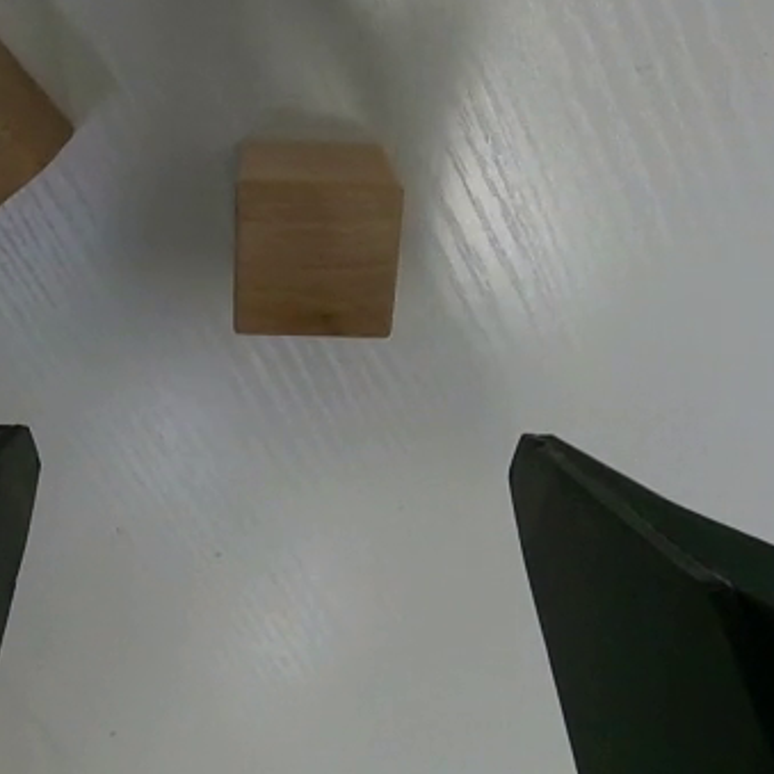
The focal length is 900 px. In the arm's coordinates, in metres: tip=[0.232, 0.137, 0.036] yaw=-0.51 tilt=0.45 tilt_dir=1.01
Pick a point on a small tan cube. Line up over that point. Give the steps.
Small tan cube: pixel (318, 204)
Where the gripper would land: (261, 328)
Error right in the picture ~ 0.011 m
Error up in the picture ~ 0.036 m
Picture right, in the arm's axes = (cos(yaw), sin(yaw)) = (cos(-0.51), sin(-0.51)) = (0.873, -0.488)
Picture up, in the arm's axes = (-sin(yaw), cos(yaw)) = (0.488, 0.873)
Move = error right * picture right + error up * picture up = 0.011 * (0.873, -0.488) + 0.036 * (0.488, 0.873) = (0.027, 0.026) m
New position = tip + move = (0.232, 0.137) + (0.027, 0.026) = (0.259, 0.163) m
Distance to move = sqrt(0.027**2 + 0.026**2) = 0.037 m
Lined up to begin with (within 0.02 m)? 0.037 >= 0.02, so no
